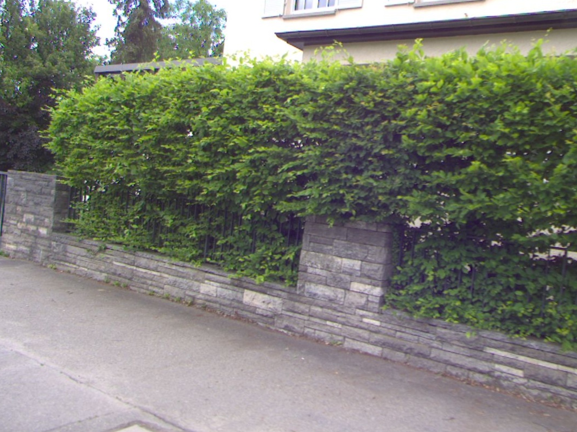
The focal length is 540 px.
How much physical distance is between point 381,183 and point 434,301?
120 cm

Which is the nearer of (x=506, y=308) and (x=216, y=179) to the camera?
(x=506, y=308)

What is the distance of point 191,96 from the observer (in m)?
6.47

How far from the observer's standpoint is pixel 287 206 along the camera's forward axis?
5744mm

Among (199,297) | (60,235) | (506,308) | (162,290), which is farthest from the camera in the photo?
(60,235)

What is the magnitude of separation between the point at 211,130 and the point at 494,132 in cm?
325

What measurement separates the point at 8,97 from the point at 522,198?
2066 cm

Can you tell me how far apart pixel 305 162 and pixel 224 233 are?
5.71 feet

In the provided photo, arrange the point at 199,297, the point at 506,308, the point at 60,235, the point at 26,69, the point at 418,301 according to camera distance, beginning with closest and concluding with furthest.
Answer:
1. the point at 506,308
2. the point at 418,301
3. the point at 199,297
4. the point at 60,235
5. the point at 26,69

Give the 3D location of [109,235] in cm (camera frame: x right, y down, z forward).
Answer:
(-260, 28, 823)

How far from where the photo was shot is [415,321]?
16.4 feet

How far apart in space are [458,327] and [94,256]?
550 centimetres

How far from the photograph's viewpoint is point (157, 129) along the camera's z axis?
679 centimetres

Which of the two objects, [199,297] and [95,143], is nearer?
[199,297]

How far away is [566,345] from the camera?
4.18 m

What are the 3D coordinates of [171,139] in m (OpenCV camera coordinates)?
(-1.40, -0.89, 6.76)

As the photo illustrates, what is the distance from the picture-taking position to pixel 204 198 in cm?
662

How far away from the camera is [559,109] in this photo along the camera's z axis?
393 centimetres

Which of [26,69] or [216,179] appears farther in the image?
[26,69]

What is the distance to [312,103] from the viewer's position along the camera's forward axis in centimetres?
541

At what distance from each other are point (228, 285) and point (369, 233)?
1.98m

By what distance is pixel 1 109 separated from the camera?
20.5 m

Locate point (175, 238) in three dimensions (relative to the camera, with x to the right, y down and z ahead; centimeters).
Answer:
(-148, 29, 735)
